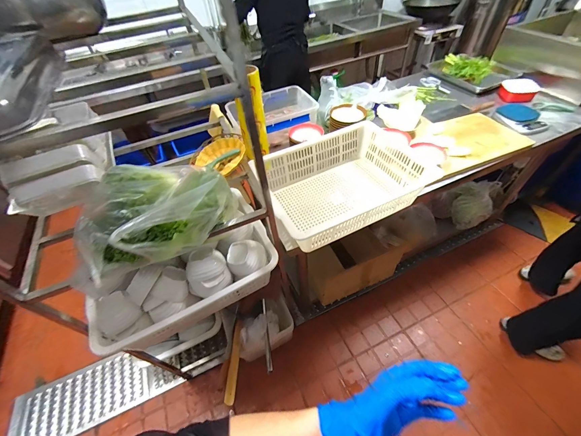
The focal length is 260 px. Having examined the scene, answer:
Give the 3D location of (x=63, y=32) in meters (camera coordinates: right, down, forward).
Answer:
(-0.529, -0.431, 0.614)

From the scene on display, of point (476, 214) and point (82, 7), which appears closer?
point (82, 7)

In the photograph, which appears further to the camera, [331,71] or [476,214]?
[331,71]

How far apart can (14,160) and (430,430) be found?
1.517 metres

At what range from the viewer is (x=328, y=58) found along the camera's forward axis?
2079mm

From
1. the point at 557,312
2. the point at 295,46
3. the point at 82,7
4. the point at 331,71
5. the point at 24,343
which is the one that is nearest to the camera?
the point at 82,7

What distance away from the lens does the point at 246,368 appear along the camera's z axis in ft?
3.975

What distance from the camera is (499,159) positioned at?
3.126ft

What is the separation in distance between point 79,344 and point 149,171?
4.870 ft

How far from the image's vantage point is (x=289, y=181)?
0.953 metres

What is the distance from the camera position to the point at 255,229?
85.0cm

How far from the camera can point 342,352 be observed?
126.2 cm

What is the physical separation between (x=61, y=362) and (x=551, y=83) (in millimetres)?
2779

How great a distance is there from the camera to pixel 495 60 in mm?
1314

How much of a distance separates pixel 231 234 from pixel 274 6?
5.157 feet

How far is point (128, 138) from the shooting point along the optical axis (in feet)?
2.978

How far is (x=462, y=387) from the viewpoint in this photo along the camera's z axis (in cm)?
33.2

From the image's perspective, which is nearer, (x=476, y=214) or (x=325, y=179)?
(x=325, y=179)

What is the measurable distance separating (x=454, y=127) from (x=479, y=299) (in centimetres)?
87.9

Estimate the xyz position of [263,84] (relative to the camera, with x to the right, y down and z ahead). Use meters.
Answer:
(-0.181, -0.901, 1.782)

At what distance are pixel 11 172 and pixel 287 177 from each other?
0.706m

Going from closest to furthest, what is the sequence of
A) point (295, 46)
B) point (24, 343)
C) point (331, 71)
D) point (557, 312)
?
point (557, 312)
point (24, 343)
point (295, 46)
point (331, 71)

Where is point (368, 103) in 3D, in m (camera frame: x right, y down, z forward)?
(0.330, -0.482, 1.117)
